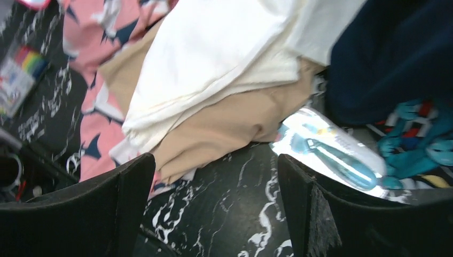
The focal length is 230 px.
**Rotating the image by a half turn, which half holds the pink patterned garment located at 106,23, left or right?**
right

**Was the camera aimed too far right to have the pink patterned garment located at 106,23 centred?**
yes

